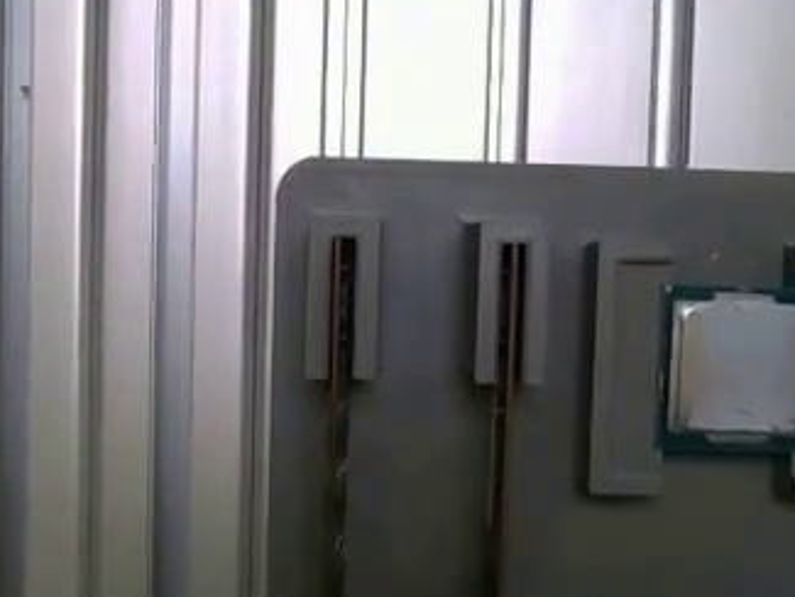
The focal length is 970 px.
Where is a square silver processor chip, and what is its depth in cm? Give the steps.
Pixel: (739, 363)
Edges: (738, 441), (745, 291)
Size in the image = sqrt((745 - 738)^2 + (441 - 291)^2) = 150 px
Actual size: about 3.3 cm
Depth = focal length * actual size / size in the image = 970 * 3.3 / 150 = 21.3 cm
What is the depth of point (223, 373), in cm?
23.2
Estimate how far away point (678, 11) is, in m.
0.229
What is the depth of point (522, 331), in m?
0.206
